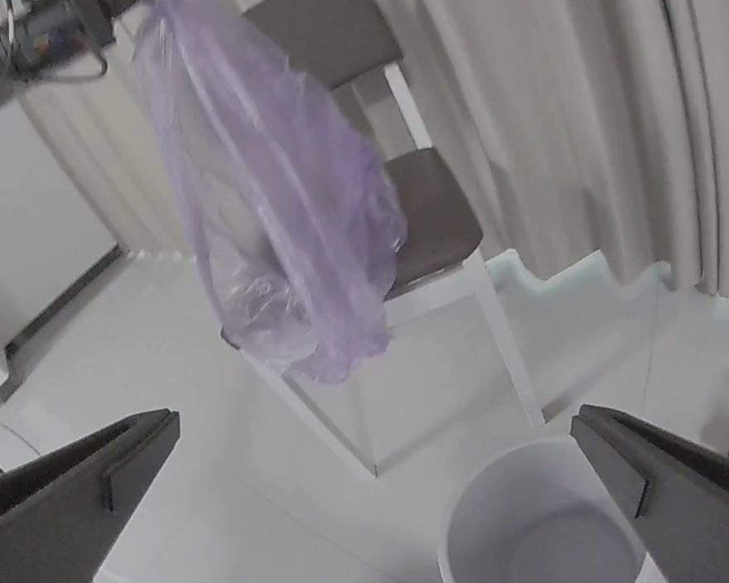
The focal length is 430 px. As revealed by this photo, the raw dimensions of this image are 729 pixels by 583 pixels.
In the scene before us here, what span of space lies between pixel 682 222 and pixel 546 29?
413 mm

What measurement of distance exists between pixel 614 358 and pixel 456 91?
0.61 metres

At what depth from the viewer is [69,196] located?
2.60 metres

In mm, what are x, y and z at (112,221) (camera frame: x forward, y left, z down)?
(2614, 1705, -416)

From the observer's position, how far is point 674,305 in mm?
747

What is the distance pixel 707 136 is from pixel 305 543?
97.2 centimetres

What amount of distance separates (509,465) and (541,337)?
1.425 ft

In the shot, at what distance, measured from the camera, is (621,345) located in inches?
29.94

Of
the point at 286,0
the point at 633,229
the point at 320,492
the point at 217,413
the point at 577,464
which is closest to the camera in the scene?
the point at 577,464

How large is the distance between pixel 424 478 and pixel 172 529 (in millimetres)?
618

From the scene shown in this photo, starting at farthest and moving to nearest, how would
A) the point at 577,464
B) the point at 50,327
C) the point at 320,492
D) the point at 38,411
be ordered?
the point at 50,327
the point at 38,411
the point at 320,492
the point at 577,464

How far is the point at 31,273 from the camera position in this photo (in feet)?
8.26

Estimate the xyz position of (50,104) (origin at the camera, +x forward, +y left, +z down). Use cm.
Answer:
(198.6, 184.6, -100.3)

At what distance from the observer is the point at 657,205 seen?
70.8 cm

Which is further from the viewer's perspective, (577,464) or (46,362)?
(46,362)

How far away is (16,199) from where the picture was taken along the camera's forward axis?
7.719ft

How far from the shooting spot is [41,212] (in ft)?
8.14

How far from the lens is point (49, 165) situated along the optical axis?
2.46 metres

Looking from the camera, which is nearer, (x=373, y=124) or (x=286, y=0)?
(x=286, y=0)

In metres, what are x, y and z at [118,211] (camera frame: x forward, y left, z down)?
(2.425, 1.545, -0.449)

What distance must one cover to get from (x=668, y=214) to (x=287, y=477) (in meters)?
0.92

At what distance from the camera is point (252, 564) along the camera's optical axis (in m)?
0.78

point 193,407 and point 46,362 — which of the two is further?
point 46,362
